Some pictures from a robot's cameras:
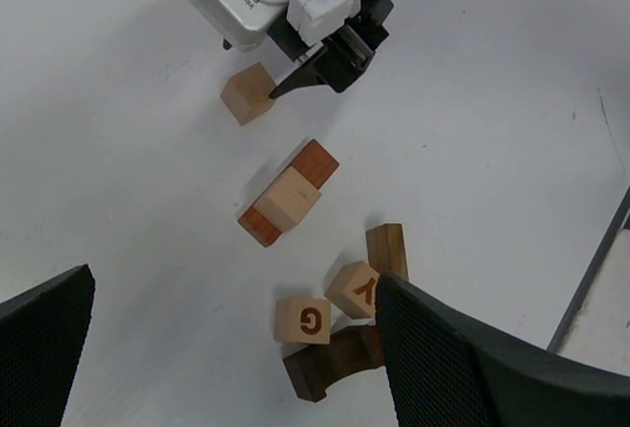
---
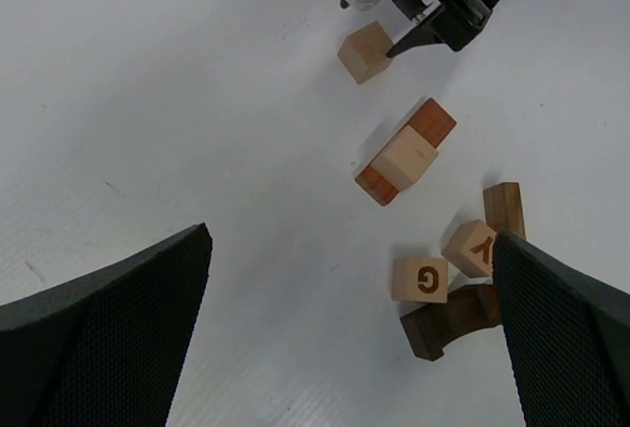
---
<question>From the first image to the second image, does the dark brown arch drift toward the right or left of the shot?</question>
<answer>right</answer>
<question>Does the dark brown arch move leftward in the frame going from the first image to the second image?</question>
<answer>no</answer>
